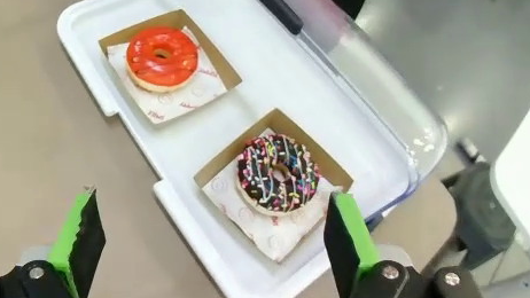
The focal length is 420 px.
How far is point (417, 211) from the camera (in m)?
0.485
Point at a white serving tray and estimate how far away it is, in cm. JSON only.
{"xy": [281, 73], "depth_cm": 56.5}
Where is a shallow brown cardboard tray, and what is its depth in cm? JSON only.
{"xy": [177, 18], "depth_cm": 56.3}
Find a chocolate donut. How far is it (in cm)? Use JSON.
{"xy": [269, 156], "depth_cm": 44.7}
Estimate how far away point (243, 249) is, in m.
0.419
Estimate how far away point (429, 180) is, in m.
0.513
